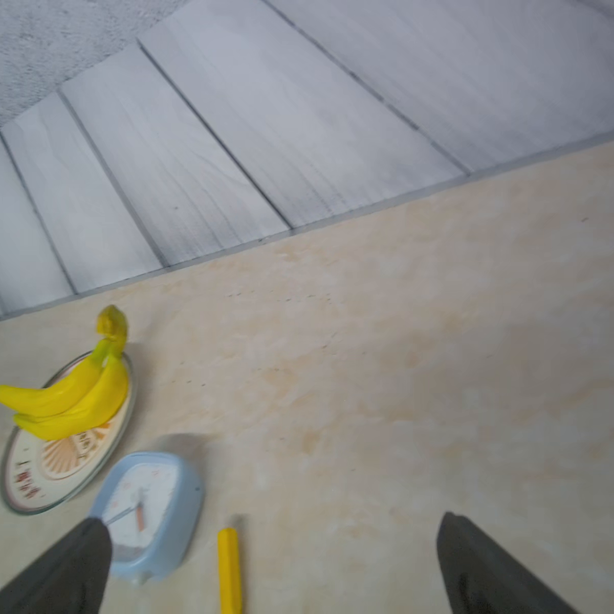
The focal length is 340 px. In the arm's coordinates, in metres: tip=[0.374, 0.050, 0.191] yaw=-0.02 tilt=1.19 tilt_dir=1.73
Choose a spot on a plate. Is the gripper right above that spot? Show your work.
Plate: at (44, 469)
Going straight down, the gripper lands at: (391, 584)
Offset right in the image ~ -0.377 m
Offset up in the image ~ 0.112 m
Image right, in the arm's axes = (cos(yaw), sin(yaw)) = (cos(-0.02), sin(-0.02)) = (1.000, -0.020)
Image up, in the arm's axes = (-sin(yaw), cos(yaw)) = (0.020, 1.000)
Move = offset right * image right + offset up * image up = -0.377 * (1.000, -0.020) + 0.112 * (0.020, 1.000) = (-0.375, 0.120) m
Goal = tip + move = (0.374, 0.050) + (-0.375, 0.120) = (-0.001, 0.170) m
Distance to move = sqrt((-0.375)**2 + 0.120**2) = 0.394 m
Lined up (within 0.02 m)? 0.394 >= 0.02, so no
